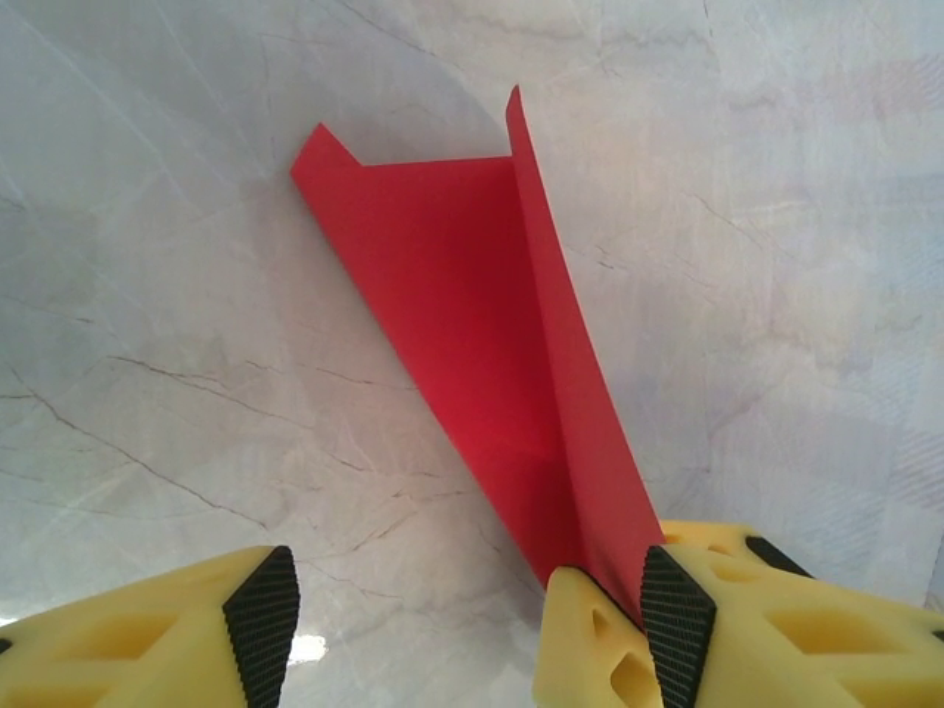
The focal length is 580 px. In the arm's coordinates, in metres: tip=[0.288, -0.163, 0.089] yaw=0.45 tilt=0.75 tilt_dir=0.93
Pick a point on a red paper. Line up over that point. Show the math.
Red paper: pixel (447, 244)
Where the gripper would land: (288, 465)
Gap right in the picture ≈ 0.046 m
Gap up in the picture ≈ 0.057 m
Picture right, in the arm's axes = (cos(yaw), sin(yaw)) = (cos(0.45), sin(0.45)) = (0.900, 0.435)
Picture up, in the arm's axes = (-sin(yaw), cos(yaw)) = (-0.435, 0.900)
Move = gap right * picture right + gap up * picture up = 0.046 * (0.900, 0.435) + 0.057 * (-0.435, 0.900) = (0.017, 0.071) m
Target = tip + move = (0.288, -0.163) + (0.017, 0.071) = (0.305, -0.092) m
Length of the move = sqrt(0.017^2 + 0.071^2) = 0.073 m
Lined up before moving (within 0.02 m)? 0.073 >= 0.02, so no
